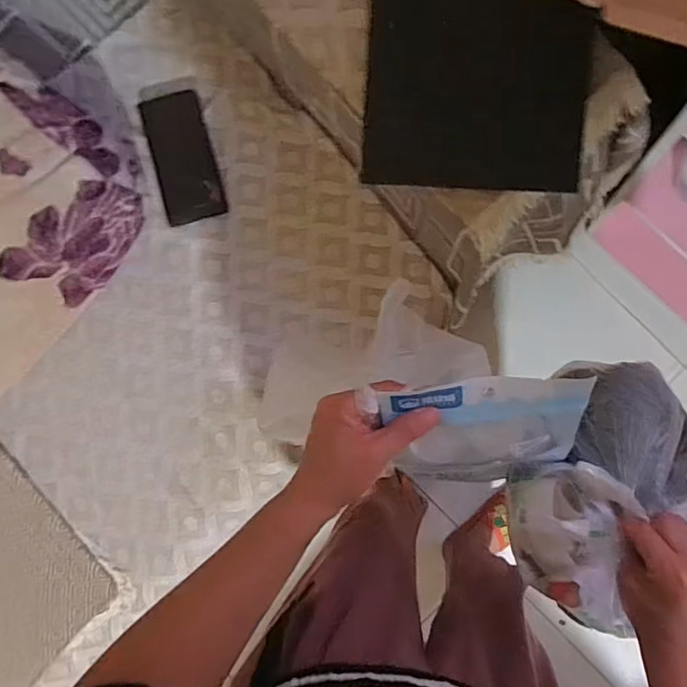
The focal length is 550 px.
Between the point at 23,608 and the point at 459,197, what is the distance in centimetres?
88.0

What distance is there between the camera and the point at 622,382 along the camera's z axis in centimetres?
46.3

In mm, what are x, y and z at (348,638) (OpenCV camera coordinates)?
(9, 258, 475)

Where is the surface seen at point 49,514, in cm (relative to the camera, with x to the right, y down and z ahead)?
(-41.1, 25.1, 89.0)

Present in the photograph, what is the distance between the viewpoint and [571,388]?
354 millimetres

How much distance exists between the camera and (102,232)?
83.8 centimetres

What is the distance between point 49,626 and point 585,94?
40.36 inches

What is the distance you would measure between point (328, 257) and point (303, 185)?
0.365 feet

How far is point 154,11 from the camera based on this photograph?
34.69 inches

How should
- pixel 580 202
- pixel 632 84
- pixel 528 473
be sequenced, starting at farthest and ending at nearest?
pixel 580 202 → pixel 632 84 → pixel 528 473

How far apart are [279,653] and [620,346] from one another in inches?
36.15

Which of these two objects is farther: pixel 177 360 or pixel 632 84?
pixel 177 360

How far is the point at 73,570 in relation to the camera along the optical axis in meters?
0.874

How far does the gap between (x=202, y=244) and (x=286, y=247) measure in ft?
0.397

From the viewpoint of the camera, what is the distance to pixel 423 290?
79.0 cm

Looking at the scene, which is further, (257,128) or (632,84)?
(257,128)

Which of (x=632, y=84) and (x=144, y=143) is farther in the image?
(x=144, y=143)

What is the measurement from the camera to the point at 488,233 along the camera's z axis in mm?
640

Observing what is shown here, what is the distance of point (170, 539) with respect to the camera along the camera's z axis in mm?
844

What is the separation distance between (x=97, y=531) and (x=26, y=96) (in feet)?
1.926

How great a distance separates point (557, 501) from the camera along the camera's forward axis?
0.406m

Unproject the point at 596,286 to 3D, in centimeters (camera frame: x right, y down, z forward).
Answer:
(53.6, -12.1, 106.9)

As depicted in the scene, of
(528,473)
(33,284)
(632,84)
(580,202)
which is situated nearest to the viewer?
(528,473)
